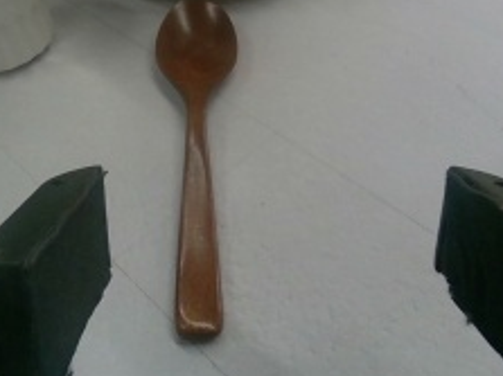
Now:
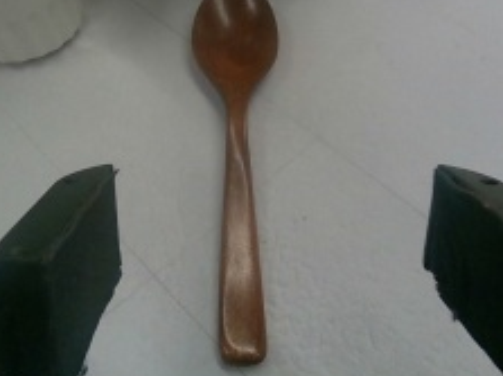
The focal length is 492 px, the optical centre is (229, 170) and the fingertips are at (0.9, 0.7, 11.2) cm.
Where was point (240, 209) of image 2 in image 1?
[197, 195]
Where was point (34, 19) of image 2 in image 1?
[4, 30]
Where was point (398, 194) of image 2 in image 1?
[355, 181]
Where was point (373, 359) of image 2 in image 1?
[331, 331]
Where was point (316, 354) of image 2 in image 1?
[275, 329]
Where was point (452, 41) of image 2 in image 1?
[403, 49]
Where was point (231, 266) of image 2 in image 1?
[187, 248]
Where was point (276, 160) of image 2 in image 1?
[235, 154]
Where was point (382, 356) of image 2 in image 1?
[340, 329]
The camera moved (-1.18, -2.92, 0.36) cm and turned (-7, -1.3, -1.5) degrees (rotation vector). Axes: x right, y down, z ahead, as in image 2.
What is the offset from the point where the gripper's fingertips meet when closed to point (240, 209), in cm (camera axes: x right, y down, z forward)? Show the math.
Match in image 1: (197, 195)
Lens distortion: small
With the camera's turn undone = (197, 195) rotated by (7, 1.3, 1.5) degrees = (208, 134)
Parallax in y = 134 − 209 = -75 px
Pixels from centre = 134 − 170 = -36 px
Depth = (focal length × move down − pixels from centre × move ahead) ÷ parallax = (492 × (-2.92) − (-36) × 0.36) ÷ (-75) = (-1436.64 − (-12.96)) ÷ (-75) = -1423.68 ÷ (-75) = 19.0 cm
Right of the camera = (x − centre x) × depth ÷ focal length = (240 − 229) × 19.0 ÷ 492 = 0.4 cm
Down from the camera = (y − centre y) × depth ÷ focal length = (209 − 170) × 19.0 ÷ 492 = 1.5 cm
From the fingertips = (right, down, depth) − fingertips = (0.4, 1.5, 19.0) − (0.9, 0.7, 11.2) = (-0.5, 0.8, 7.8) cm
Between the fingers? no
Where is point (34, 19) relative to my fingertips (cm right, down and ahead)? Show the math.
Match in image 1: (4, 30)
Lens distortion: small
With the camera's turn undone = (4, 30) rotated by (7, 1.3, 1.5) degrees = (12, -42)
Parallax in y = -42 − 19 = -61 px
Pixels from centre = -42 − 170 = -212 px
Depth = (focal length × move down − pixels from centre × move ahead) ÷ parallax = (492 × (-2.92) − (-212) × 0.36) ÷ (-61) = (-1436.64 − (-76.32)) ÷ (-61) = -1360.32 ÷ (-61) = 22.3 cm
Right of the camera = (x − centre x) × depth ÷ focal length = (34 − 229) × 22.3 ÷ 492 = -8.8 cm
Down from the camera = (y − centre y) × depth ÷ focal length = (19 − 170) × 22.3 ÷ 492 = -6.8 cm
From the fingertips = (right, down, depth) − fingertips = (-8.8, -6.8, 22.3) − (0.9, 0.7, 11.2) = (-9.7, -7.5, 11.1) cm
Between the fingers? no
